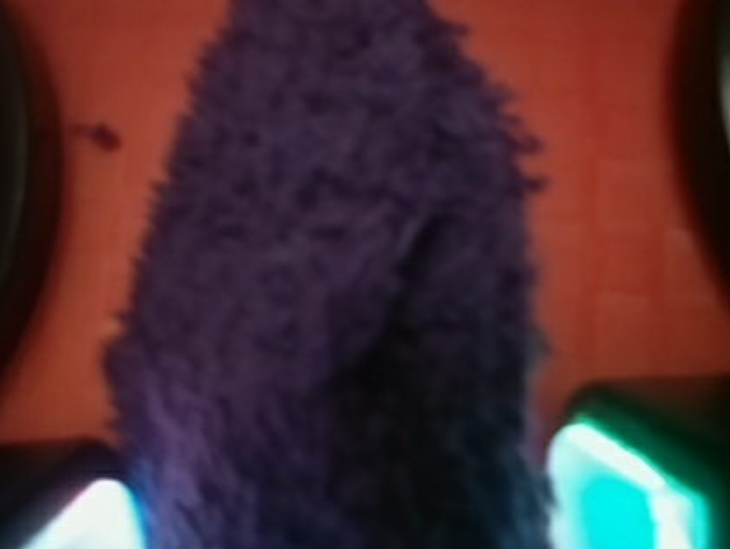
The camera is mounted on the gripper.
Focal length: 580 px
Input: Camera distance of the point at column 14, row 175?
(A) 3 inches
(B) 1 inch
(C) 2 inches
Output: A
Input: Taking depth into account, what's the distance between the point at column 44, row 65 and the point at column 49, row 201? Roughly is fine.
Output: 1 inch
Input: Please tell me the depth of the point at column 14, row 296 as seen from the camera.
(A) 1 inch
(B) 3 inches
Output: B
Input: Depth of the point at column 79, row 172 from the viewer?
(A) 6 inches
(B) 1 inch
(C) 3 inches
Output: C
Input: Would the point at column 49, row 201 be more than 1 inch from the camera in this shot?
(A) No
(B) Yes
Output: B
